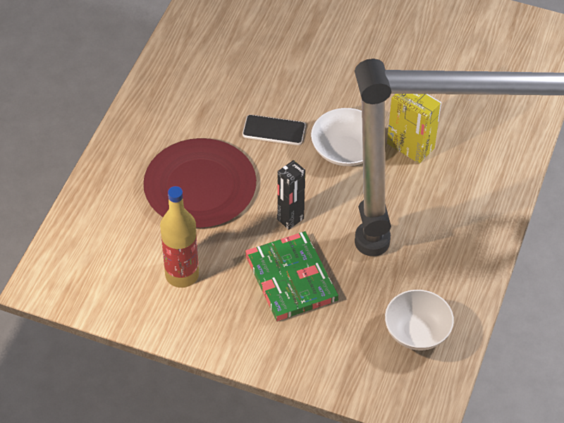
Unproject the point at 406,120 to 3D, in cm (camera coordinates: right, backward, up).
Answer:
(28.7, -342.0, 21.1)

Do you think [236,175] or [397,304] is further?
[236,175]

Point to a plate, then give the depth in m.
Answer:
[201,180], 3.462 m

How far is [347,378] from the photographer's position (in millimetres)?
3151

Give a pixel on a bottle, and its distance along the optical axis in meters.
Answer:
(179,242), 3.148 meters

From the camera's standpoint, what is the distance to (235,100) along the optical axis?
361.4cm

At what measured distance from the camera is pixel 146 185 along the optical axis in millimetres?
3439

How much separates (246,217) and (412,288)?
0.42 meters

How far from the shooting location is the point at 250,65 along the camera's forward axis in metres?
3.68

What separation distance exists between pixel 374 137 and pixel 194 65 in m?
0.81

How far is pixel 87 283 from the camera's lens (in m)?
3.29

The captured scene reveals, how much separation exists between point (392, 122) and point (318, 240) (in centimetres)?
34.0

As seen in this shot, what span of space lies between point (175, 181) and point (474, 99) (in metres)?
0.77

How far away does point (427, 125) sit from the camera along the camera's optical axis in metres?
3.40

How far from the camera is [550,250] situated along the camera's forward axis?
4191 mm

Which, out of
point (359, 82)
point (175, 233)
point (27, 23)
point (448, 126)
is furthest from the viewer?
point (27, 23)

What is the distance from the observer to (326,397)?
10.251 ft

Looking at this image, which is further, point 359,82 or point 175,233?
point 175,233

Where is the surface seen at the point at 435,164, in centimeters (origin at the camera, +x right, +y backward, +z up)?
(36.2, -350.0, 11.1)
